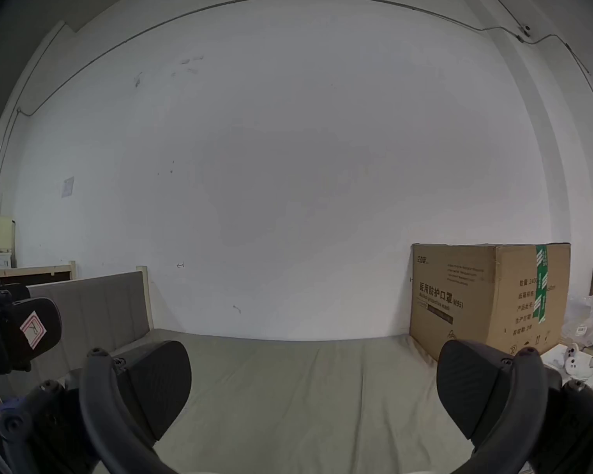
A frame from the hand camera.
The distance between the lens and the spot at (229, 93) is 1141mm.
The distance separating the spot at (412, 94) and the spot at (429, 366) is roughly 1454mm.
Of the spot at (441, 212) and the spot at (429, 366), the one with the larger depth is the spot at (441, 212).
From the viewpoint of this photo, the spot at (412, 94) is 1044mm away.
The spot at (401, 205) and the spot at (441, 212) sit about 246mm from each other.
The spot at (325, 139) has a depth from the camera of 1087mm.
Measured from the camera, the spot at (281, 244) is 1091mm away.
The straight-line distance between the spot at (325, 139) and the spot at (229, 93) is 679mm.
